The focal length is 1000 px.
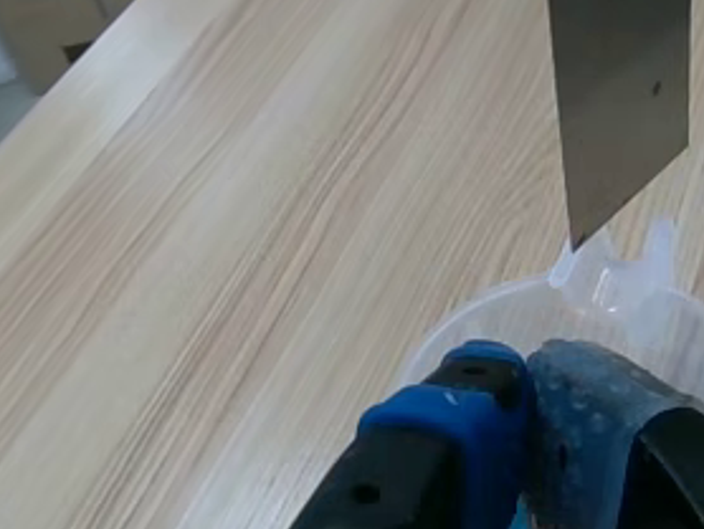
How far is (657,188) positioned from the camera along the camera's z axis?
1.388 feet

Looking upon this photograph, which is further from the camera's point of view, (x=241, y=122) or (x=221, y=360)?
(x=241, y=122)

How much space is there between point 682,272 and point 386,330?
119 millimetres

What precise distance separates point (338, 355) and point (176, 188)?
0.523 ft

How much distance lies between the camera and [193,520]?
0.356m

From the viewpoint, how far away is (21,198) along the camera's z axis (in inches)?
21.44

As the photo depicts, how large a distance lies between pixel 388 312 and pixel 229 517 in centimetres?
10.9

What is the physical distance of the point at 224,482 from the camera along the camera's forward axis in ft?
1.201

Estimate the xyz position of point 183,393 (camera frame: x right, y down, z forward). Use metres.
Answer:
(-0.068, 0.053, 0.406)

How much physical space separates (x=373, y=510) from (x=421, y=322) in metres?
0.320

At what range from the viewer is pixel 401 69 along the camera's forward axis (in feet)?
1.788

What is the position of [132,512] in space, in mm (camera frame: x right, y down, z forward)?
(-81, 92, 366)

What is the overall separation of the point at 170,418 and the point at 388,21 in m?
0.288

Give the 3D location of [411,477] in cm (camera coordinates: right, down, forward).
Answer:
(0.5, 1.9, 8.7)

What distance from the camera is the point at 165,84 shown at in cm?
59.6

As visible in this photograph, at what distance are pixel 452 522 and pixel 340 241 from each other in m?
0.359

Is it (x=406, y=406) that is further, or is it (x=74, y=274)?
(x=74, y=274)

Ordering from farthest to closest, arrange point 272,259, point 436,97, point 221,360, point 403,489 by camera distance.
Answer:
point 436,97
point 272,259
point 221,360
point 403,489

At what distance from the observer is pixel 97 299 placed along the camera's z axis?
0.465 metres

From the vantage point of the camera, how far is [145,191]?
52.0 cm

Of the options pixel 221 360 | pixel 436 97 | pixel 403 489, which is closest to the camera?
pixel 403 489

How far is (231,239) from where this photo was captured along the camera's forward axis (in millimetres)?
473

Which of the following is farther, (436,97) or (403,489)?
(436,97)
